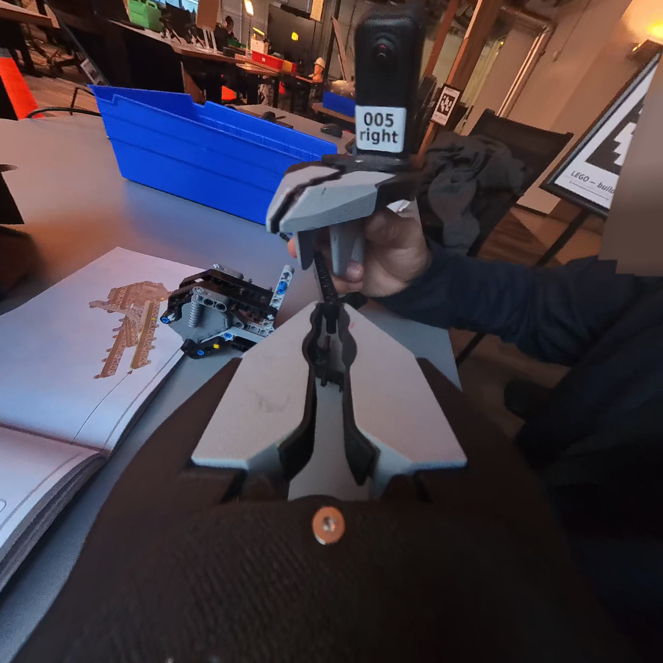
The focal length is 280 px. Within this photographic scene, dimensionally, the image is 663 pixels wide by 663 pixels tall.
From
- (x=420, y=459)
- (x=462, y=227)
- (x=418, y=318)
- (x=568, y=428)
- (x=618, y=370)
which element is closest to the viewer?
(x=420, y=459)

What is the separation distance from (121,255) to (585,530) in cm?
45.8

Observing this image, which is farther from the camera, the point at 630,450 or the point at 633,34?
the point at 633,34

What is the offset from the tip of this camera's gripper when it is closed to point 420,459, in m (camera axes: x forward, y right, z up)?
(-0.088, 0.021, -0.045)

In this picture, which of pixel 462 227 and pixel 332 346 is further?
pixel 462 227

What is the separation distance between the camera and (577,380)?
262mm

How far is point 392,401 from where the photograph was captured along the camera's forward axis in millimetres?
79

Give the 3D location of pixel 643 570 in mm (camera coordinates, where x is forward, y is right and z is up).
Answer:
(162, 182, -139)

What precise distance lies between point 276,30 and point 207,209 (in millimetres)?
6924

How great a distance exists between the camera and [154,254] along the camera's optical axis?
11.74 inches

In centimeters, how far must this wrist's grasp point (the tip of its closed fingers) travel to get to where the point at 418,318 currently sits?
21.2

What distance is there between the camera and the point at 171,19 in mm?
2434

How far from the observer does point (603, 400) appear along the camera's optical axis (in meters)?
0.232

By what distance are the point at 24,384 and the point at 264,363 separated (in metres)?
0.183

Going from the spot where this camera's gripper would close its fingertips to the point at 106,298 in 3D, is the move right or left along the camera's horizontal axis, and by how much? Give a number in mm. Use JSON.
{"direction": "left", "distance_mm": 192}

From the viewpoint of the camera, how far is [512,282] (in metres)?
0.345

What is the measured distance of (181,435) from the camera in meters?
0.070

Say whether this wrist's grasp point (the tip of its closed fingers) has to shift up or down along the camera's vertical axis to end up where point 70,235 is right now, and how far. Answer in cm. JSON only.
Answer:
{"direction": "up", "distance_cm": 8.4}

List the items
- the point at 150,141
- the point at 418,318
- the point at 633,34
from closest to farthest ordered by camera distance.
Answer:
the point at 418,318, the point at 150,141, the point at 633,34

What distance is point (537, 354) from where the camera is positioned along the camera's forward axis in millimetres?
368

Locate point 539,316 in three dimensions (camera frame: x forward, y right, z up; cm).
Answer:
(34.0, 25.5, 1.8)

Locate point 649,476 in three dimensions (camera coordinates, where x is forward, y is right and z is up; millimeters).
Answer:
(181, 208, -95)

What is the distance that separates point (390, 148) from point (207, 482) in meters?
0.258

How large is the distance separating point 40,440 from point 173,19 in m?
3.873

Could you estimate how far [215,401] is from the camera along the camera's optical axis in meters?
0.079

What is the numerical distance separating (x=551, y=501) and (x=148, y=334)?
354 mm
